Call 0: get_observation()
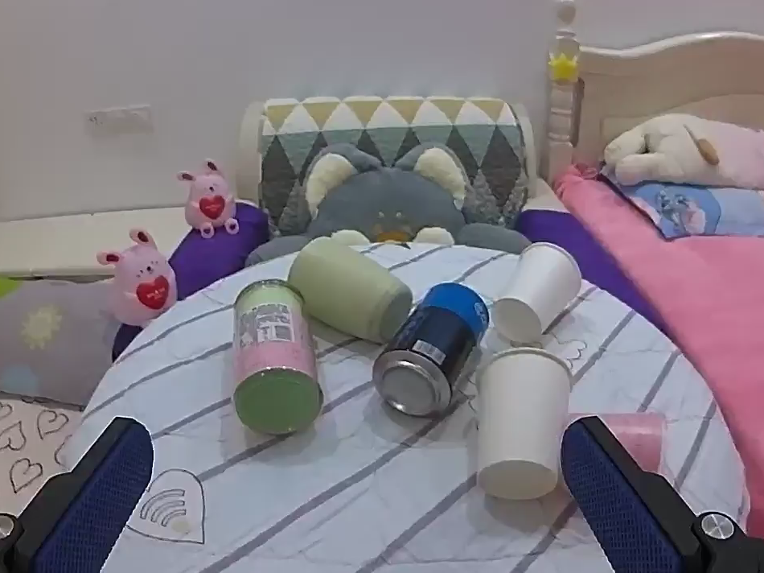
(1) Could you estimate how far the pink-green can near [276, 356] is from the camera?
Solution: 35.1cm
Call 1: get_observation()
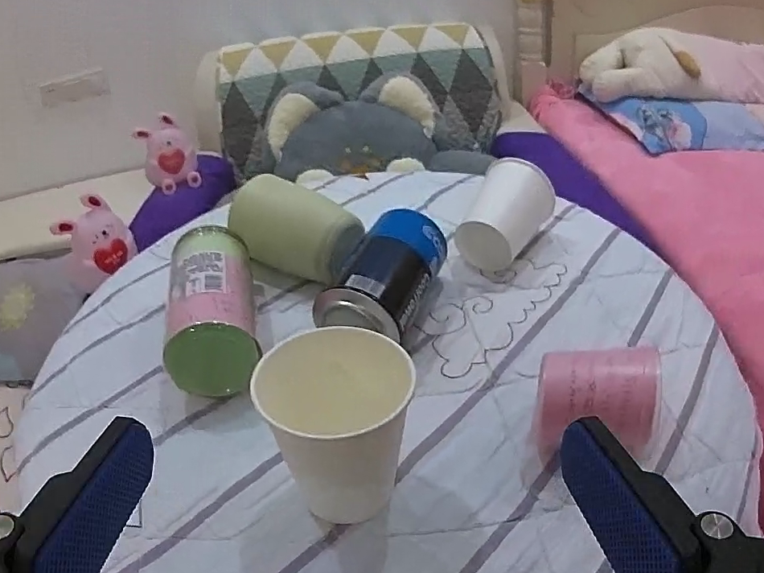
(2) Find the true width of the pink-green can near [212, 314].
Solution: 6.2cm
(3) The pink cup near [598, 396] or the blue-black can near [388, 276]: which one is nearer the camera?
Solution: The pink cup
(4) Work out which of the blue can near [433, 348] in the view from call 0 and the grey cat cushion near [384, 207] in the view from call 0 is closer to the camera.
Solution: The blue can
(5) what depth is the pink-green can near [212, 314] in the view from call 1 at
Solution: 30.4cm
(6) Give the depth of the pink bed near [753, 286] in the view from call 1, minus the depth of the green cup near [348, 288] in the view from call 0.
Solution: 10.7cm
